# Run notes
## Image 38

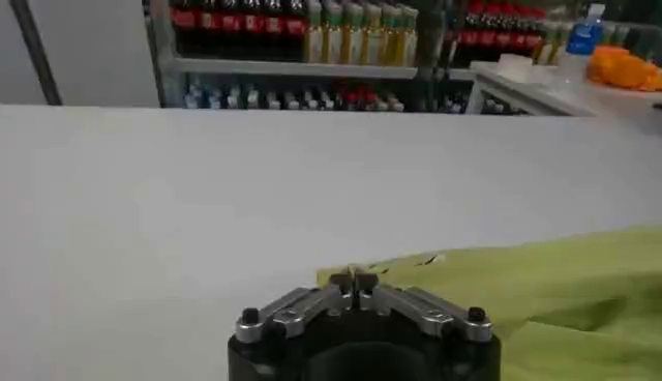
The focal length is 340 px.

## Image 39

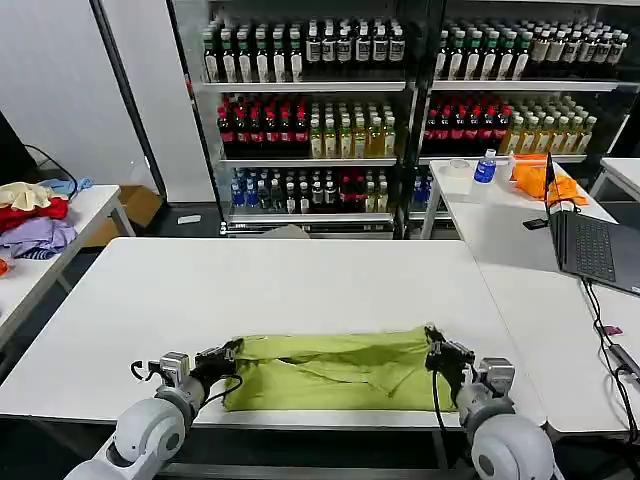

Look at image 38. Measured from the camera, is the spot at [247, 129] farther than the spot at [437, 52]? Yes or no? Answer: no
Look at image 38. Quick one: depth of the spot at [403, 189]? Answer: around 15.5 inches
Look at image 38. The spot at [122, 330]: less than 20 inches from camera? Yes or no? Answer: yes
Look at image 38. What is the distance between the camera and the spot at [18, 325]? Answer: around 8.6 inches
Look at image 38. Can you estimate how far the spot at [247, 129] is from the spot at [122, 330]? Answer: around 13.0 inches
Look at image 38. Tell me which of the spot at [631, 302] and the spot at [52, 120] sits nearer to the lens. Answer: the spot at [631, 302]
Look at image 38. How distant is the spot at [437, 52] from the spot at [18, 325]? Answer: around 49.7 inches
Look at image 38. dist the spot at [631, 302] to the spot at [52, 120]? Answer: around 26.4 inches
